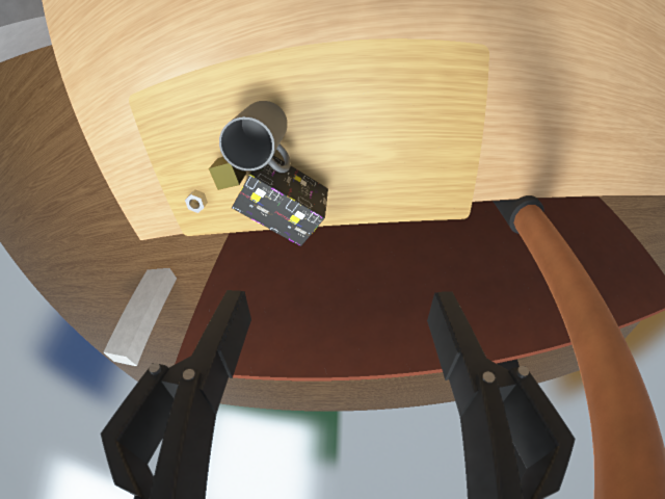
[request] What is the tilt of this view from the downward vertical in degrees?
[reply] 42°
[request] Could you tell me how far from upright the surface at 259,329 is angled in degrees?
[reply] 0°
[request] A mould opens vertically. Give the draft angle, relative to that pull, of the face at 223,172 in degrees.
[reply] 90°
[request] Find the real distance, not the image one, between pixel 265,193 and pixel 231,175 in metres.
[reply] 0.089 m
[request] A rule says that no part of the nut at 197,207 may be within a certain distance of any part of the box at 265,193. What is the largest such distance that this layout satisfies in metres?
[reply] 0.101 m
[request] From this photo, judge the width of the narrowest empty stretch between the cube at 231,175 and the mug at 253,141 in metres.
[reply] 0.033 m
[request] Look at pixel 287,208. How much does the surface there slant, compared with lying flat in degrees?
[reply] 0°
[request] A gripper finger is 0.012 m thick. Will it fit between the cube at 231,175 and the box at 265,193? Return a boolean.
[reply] false
